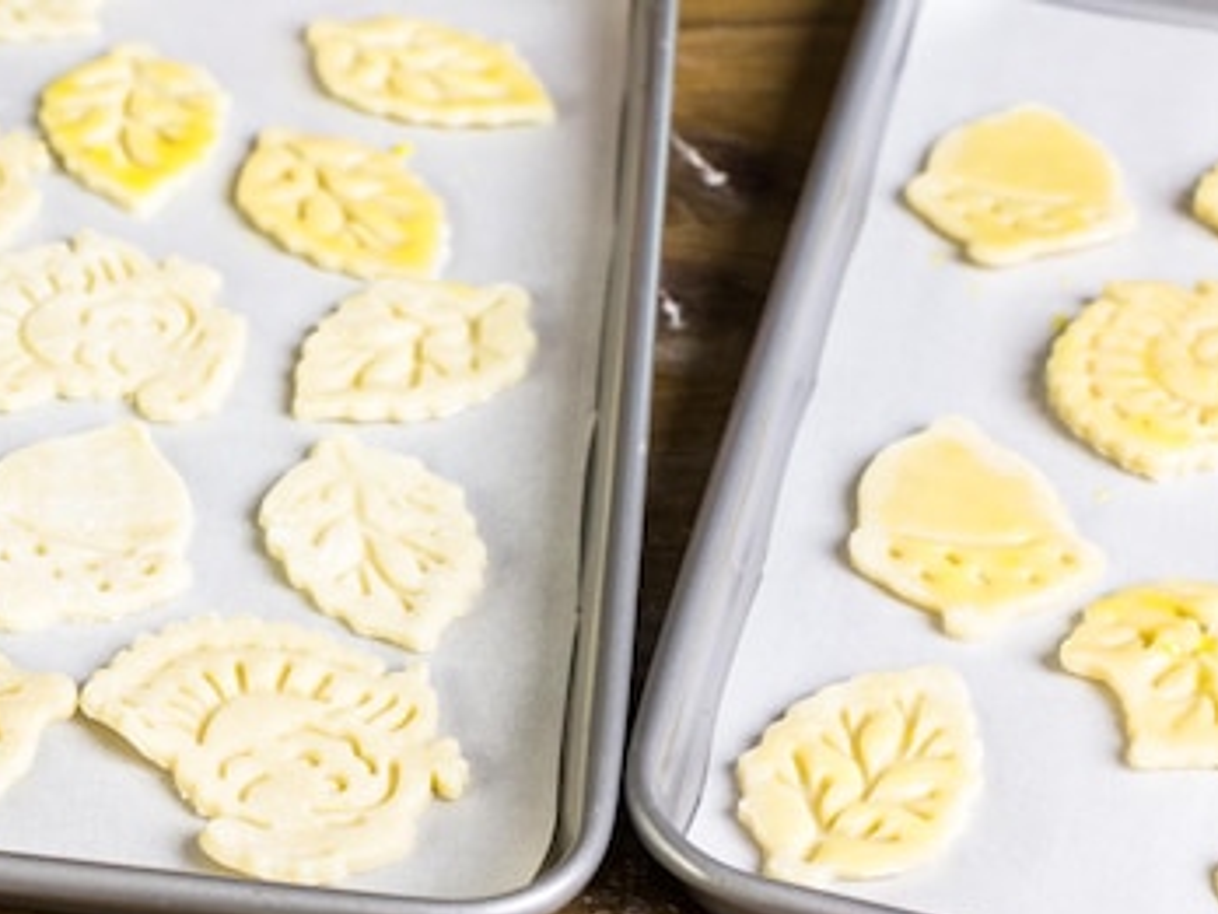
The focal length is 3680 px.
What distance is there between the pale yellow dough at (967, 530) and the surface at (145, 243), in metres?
0.22 m
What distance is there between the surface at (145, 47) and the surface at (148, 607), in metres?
0.21 m
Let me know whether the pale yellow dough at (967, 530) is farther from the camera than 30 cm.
Yes
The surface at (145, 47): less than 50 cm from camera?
No
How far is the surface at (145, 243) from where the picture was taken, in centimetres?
91 cm
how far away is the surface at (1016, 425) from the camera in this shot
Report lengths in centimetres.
86 cm
